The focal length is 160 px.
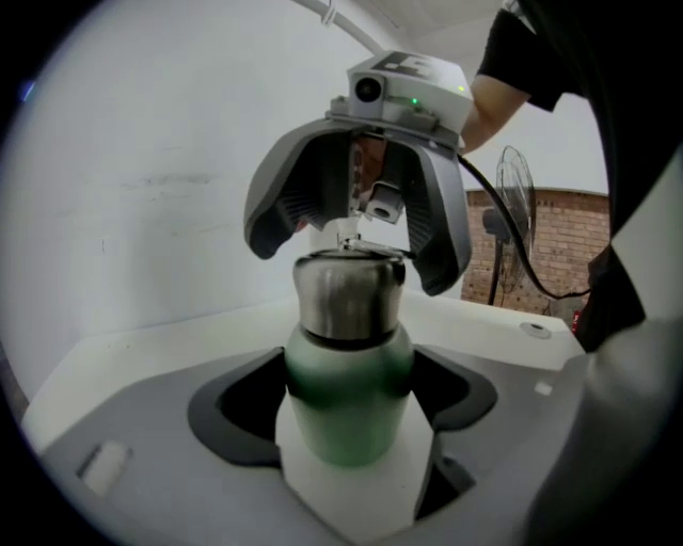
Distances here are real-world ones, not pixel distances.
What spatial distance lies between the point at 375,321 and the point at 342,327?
0.057 feet

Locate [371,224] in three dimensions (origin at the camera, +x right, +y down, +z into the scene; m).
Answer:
(0.118, -0.189, 0.619)

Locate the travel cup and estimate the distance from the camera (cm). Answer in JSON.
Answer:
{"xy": [347, 367], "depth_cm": 7.7}

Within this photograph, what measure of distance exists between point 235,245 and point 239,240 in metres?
0.01

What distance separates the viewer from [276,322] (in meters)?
0.30

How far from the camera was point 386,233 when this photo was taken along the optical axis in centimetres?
70.1

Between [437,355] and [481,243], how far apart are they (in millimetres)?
3174

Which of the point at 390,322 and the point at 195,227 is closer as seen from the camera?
the point at 390,322

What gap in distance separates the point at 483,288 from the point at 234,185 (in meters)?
3.44

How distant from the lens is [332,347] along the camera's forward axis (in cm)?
8.1

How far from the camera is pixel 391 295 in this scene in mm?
85

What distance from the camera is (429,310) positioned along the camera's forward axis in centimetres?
38.8

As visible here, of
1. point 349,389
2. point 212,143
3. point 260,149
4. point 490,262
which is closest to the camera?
point 349,389

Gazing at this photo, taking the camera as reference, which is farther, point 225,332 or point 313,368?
point 225,332

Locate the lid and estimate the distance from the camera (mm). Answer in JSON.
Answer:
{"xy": [349, 301], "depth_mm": 78}

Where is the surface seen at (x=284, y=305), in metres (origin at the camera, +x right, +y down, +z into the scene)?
(-0.141, 0.082, 0.377)

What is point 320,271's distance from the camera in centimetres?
7.9

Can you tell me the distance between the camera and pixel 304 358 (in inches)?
3.32

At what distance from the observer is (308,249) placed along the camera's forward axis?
1.470 ft
